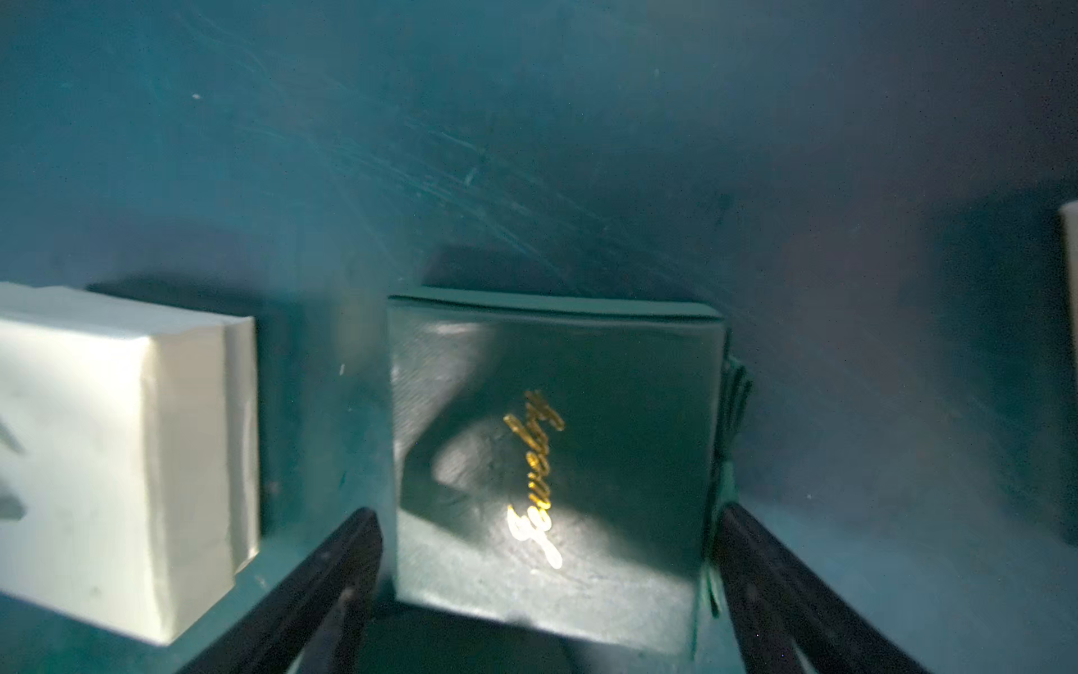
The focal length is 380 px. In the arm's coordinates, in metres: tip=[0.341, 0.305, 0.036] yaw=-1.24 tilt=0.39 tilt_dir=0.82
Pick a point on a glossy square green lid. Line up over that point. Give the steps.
Glossy square green lid: at (555, 408)
Where the gripper would land: (557, 545)
Gap right in the image ~ -0.001 m
Gap up in the image ~ 0.035 m
Image right, in the arm's axes = (cos(yaw), sin(yaw)) = (cos(-1.24), sin(-1.24)) = (0.325, -0.946)
Image up, in the arm's axes = (-sin(yaw), cos(yaw)) = (0.946, 0.325)
Move = gap right * image right + gap up * image up = -0.001 * (0.325, -0.946) + 0.035 * (0.946, 0.325) = (0.033, 0.012) m
Goal = tip + move = (0.341, 0.305) + (0.033, 0.012) = (0.374, 0.317) m
Length of the move = sqrt(0.033**2 + 0.012**2) = 0.035 m
Lined up to begin with (within 0.02 m)? 0.035 >= 0.02, so no
